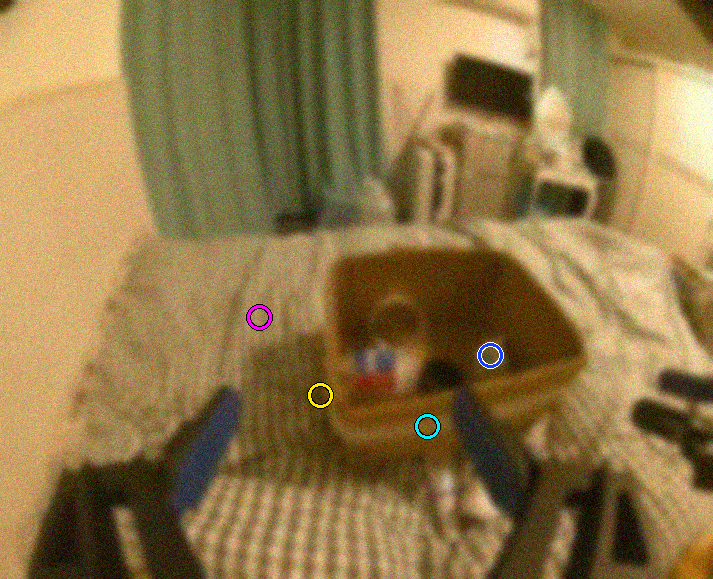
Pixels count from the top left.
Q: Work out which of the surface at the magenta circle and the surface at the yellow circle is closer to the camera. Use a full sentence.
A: The nearer to the camera, of the surface at the magenta circle and the surface at the yellow circle, is the surface at the yellow circle.
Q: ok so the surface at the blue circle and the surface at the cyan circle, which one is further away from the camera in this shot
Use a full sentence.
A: Looking at the surface at the blue circle and the surface at the cyan circle, the one further back is the surface at the blue circle.
